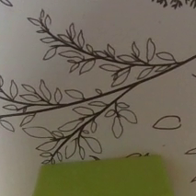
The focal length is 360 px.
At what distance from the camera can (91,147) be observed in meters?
0.092

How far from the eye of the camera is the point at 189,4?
80 millimetres

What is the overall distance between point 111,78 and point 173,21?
0.064 ft

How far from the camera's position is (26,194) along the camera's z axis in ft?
0.319

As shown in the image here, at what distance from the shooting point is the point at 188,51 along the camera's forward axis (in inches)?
3.30

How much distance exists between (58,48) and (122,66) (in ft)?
0.051

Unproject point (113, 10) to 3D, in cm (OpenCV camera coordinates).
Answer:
(0.4, -2.0, 8.1)

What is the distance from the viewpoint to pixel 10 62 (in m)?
0.085

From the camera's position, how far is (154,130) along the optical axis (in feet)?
0.298

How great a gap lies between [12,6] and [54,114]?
0.090 ft

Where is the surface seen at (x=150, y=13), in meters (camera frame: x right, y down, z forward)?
(0.012, -0.019, 0.081)

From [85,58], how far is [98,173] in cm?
2.8

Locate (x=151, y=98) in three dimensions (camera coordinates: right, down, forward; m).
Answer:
(0.013, 0.000, 0.088)

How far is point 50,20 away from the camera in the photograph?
3.22 inches

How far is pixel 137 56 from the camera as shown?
84 mm

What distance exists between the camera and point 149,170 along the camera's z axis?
0.087 m

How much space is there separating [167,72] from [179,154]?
0.074ft
